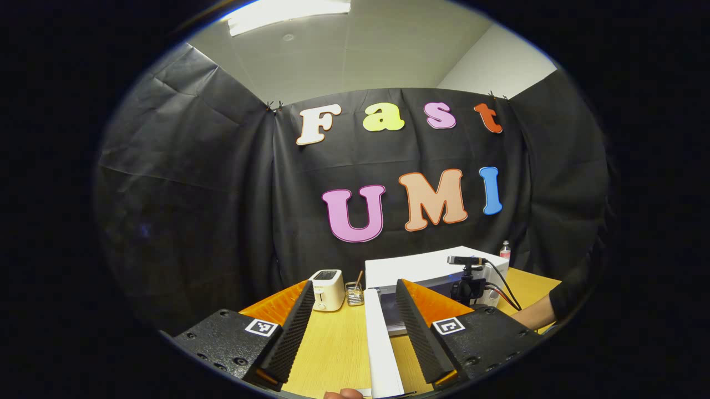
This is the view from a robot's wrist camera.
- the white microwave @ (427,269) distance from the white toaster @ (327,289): 14.3 inches.
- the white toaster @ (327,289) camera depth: 22.6 inches.
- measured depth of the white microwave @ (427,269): 17.2 inches.
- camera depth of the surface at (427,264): 18.7 inches.
